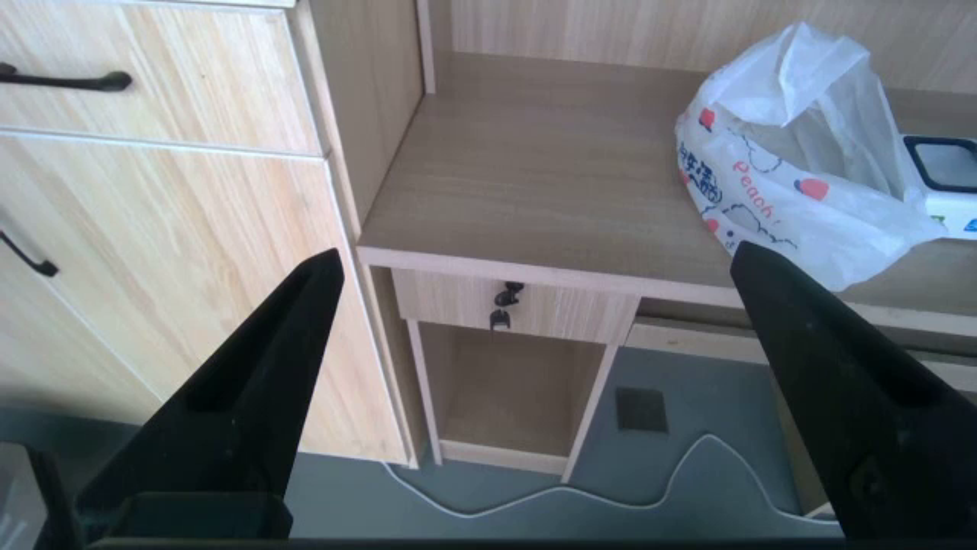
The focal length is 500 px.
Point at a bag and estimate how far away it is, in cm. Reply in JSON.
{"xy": [802, 177], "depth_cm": 46.8}
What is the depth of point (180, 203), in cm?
50.8
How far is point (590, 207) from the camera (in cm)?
56.9
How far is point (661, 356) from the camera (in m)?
1.212
